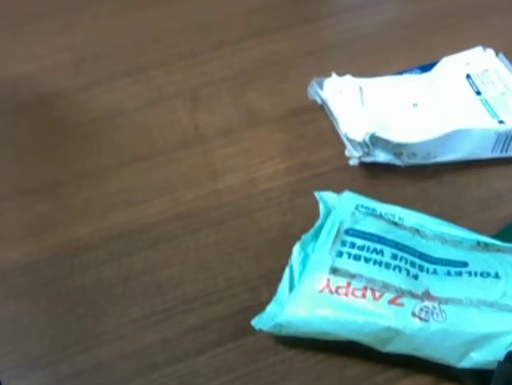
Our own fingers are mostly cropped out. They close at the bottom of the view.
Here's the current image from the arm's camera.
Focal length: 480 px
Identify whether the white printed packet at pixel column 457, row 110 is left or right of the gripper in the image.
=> Pretty sure it's right.
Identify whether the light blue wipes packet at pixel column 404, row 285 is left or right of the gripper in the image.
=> Pretty sure it's right.
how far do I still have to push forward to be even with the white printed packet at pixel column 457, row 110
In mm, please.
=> About 191 millimetres.
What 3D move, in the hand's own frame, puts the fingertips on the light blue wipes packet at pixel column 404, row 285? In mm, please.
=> The gripper should go 59 millimetres right, 33 millimetres down and 79 millimetres forward.
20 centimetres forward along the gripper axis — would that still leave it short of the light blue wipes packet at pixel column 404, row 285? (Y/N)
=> N
